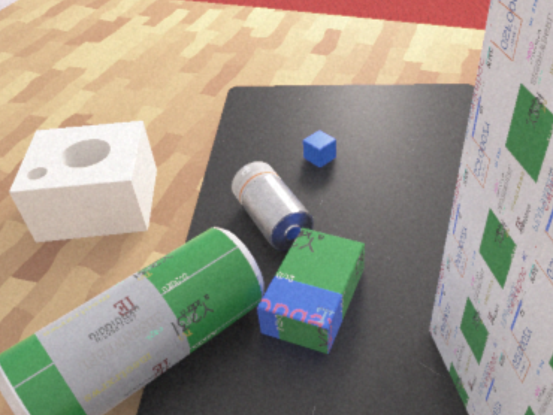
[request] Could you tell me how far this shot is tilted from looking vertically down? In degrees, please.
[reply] 48
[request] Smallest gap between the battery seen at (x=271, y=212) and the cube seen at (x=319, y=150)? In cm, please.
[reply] 4
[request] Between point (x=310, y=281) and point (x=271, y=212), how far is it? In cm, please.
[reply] 6
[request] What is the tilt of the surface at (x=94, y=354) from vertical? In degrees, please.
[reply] 54
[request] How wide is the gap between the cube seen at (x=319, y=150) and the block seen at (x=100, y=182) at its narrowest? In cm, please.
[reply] 12
